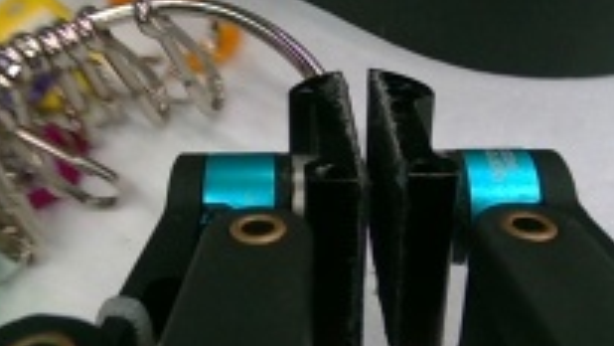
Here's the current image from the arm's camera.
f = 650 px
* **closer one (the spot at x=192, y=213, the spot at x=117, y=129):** spot at x=192, y=213
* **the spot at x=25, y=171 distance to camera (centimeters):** 14.2
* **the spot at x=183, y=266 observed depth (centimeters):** 8.1
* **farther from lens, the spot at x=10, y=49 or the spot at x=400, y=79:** spot at x=10, y=49
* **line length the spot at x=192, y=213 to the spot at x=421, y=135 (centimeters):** 3.4
